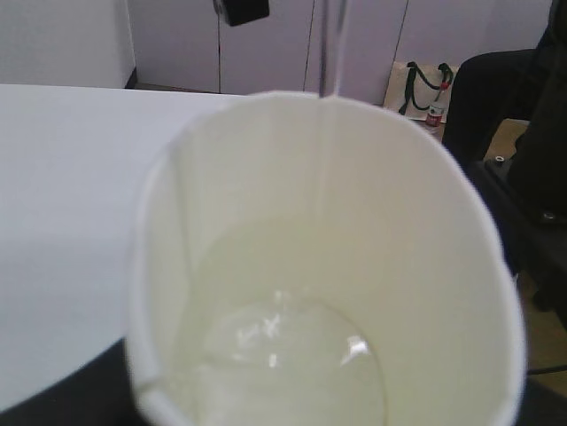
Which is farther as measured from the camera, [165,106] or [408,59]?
[408,59]

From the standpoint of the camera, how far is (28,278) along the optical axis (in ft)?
0.89

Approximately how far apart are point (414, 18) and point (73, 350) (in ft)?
6.05

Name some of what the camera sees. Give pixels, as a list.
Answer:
- water [283, 355]

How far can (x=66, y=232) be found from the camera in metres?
0.30

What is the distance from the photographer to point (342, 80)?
1.89m

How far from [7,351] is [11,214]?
0.12 m

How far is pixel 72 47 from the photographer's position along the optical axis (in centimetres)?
120.1

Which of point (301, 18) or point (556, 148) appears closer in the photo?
point (556, 148)

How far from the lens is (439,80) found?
73.80 inches

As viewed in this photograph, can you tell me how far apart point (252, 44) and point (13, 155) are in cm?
150.2

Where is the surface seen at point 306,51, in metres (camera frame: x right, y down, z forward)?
(0.091, -0.598, 1.775)

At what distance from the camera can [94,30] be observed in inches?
53.09

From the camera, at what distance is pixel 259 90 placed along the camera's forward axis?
1.86 m

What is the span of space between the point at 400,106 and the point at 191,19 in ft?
3.12

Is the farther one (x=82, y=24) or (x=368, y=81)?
(x=368, y=81)

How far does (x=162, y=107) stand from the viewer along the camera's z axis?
1.507 feet

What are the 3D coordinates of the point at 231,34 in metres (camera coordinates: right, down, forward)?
(-0.204, -0.645, 1.722)
